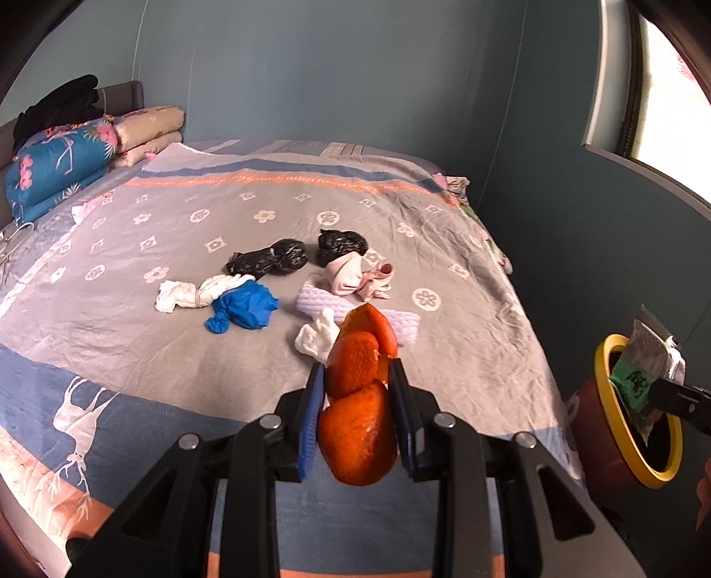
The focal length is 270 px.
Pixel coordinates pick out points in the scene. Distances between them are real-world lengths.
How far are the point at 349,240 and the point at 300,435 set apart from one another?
36.9 centimetres

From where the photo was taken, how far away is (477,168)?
4.651 ft

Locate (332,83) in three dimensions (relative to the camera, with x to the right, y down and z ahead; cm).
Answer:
(-13.3, -126.7, 120.7)

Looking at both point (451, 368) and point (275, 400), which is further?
point (451, 368)

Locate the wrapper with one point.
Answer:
[645, 365]

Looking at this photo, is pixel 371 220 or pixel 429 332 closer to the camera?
pixel 429 332

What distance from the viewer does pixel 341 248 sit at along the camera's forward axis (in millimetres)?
411

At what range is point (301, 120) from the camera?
137.4 centimetres

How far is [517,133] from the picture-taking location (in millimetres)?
1058

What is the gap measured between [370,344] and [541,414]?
28.5 centimetres

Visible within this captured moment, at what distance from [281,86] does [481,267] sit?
1.605m

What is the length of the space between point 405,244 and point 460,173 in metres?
1.303

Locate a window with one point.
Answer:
(667, 98)

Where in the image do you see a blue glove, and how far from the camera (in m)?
(245, 307), 0.307 m

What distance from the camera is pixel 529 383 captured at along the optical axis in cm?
29.4

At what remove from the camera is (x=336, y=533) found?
157 mm

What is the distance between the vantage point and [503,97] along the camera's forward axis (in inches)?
42.71

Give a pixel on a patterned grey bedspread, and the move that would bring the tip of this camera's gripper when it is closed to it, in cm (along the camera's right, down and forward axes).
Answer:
(178, 356), offset (-20.6, 2.8, 13.5)

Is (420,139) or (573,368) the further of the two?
(420,139)

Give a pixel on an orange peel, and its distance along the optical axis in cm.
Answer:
[360,400], 10.0 cm

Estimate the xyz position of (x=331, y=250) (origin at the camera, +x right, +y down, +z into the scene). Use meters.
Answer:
(-0.037, -0.078, 0.413)

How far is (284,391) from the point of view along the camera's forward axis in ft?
0.849
